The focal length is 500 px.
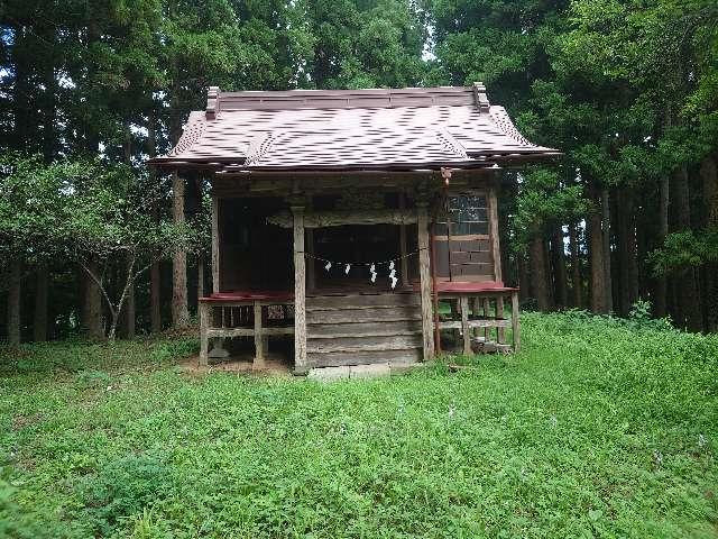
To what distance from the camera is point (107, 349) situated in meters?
13.5

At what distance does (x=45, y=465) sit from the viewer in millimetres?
5102

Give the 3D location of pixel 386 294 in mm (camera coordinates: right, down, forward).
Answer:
(579, 532, 10562)

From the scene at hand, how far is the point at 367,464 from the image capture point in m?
4.95

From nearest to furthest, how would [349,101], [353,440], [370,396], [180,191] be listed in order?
[353,440], [370,396], [349,101], [180,191]

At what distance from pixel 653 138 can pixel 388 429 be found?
15815mm

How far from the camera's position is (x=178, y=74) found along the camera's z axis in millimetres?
17141

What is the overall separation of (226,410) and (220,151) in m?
6.86

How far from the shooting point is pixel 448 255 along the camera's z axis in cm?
1226

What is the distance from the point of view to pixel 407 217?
989 centimetres

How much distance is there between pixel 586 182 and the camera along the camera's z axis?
17.9 m

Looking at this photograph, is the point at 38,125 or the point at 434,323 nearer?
the point at 434,323

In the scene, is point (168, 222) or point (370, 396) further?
point (168, 222)

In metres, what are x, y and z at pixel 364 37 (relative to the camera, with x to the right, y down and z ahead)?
(0.22, -9.93, 21.50)

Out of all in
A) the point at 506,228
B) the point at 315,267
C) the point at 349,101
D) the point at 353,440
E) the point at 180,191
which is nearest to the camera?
the point at 353,440

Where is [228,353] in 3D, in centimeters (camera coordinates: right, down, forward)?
(-278, 178, 1066)

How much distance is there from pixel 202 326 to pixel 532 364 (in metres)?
6.33

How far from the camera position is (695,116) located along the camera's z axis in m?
14.1

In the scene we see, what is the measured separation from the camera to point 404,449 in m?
5.27

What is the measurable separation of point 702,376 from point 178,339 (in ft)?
43.1

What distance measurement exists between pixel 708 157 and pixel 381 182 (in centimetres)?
1190

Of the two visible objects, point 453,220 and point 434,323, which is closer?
point 434,323

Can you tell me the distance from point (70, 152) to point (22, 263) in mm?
3796
